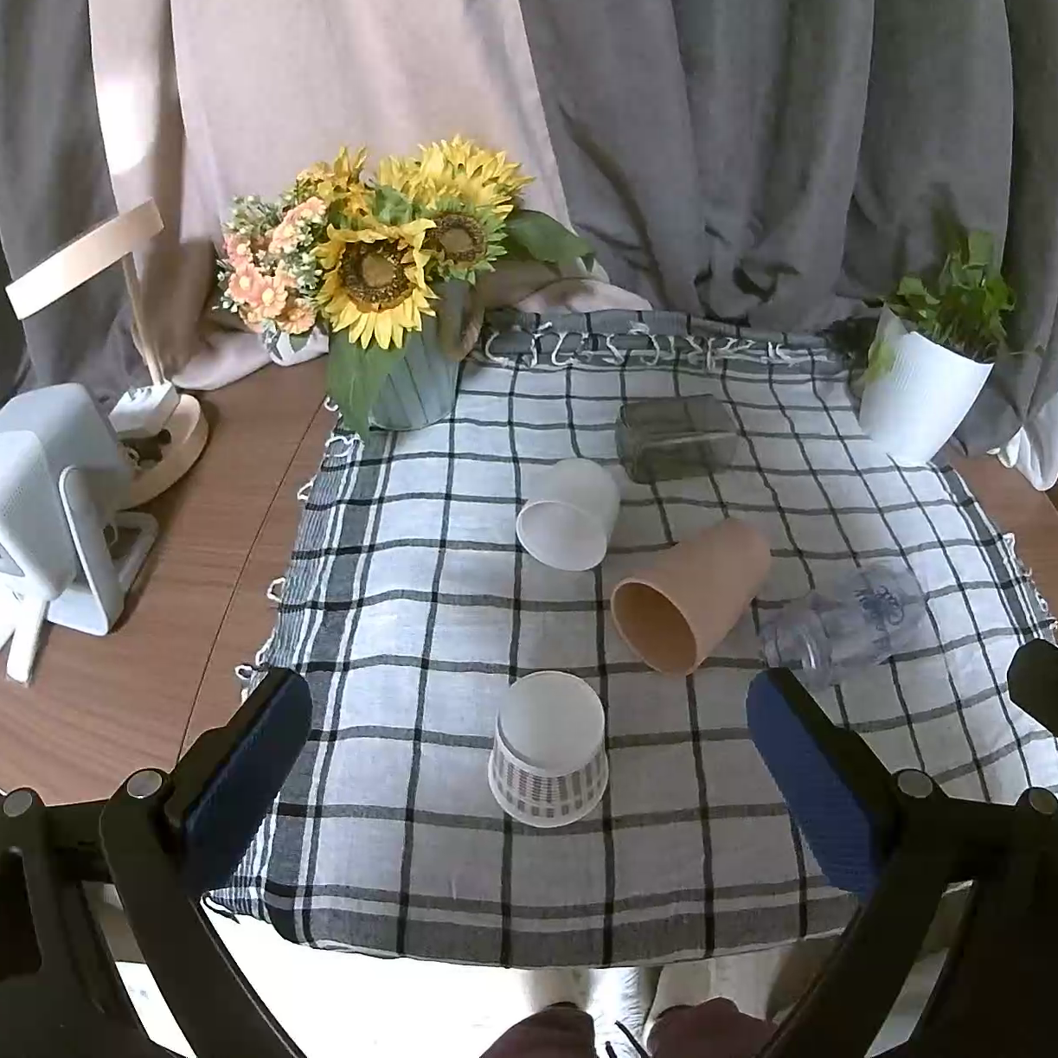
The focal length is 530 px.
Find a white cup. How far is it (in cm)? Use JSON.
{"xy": [566, 521], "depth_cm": 37.6}
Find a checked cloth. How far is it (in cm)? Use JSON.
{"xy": [416, 611], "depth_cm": 38.4}
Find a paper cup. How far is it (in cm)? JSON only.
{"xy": [546, 771], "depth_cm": 22.5}
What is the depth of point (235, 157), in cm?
39.7
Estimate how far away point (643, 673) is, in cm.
34.9
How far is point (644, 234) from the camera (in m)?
0.542
